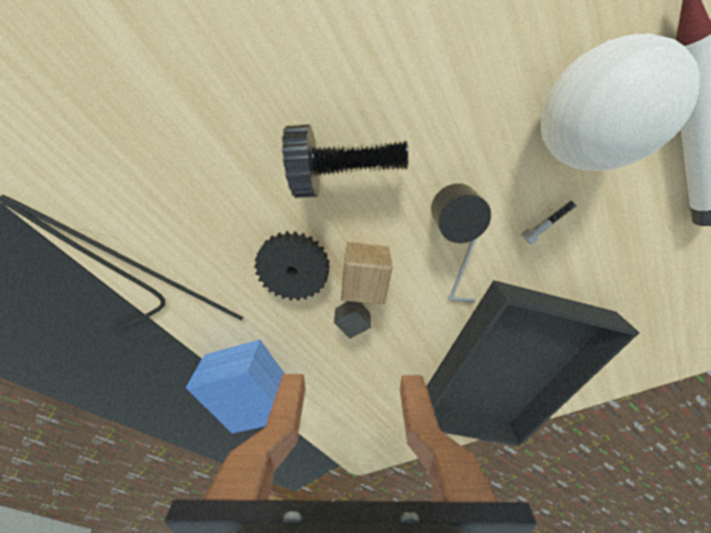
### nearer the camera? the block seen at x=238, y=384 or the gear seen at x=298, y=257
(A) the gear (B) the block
(A)

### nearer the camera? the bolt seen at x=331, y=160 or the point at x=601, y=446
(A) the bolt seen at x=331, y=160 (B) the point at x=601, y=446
(A)

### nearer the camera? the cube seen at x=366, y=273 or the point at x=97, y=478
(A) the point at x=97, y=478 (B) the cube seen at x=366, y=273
(B)

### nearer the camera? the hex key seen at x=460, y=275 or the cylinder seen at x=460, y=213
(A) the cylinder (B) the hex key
(A)

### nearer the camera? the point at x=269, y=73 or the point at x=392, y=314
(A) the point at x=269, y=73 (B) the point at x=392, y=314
(A)

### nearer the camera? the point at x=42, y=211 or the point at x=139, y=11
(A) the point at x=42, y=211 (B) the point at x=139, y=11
(B)

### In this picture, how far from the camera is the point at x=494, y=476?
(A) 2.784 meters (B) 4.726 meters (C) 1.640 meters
(C)

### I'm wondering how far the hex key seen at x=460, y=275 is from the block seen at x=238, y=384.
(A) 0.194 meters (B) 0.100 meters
(A)

